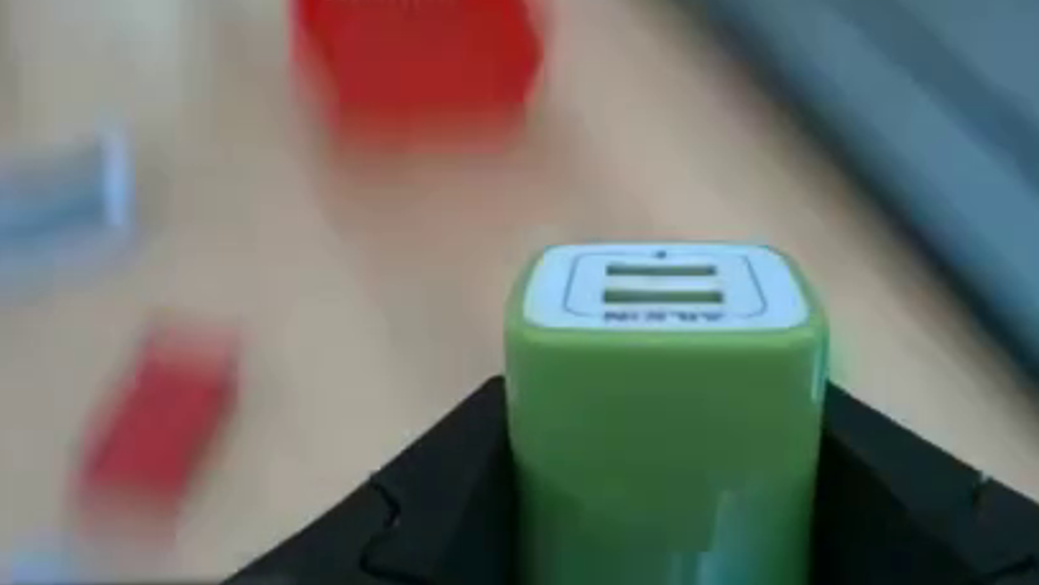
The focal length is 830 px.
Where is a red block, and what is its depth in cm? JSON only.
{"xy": [167, 412], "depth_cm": 32.3}
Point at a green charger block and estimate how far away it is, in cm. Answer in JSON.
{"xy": [667, 335], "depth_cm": 7.9}
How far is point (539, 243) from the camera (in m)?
0.411
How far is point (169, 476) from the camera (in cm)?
30.8
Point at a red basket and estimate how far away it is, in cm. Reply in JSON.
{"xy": [417, 37], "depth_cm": 48.0}
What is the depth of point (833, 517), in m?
0.084
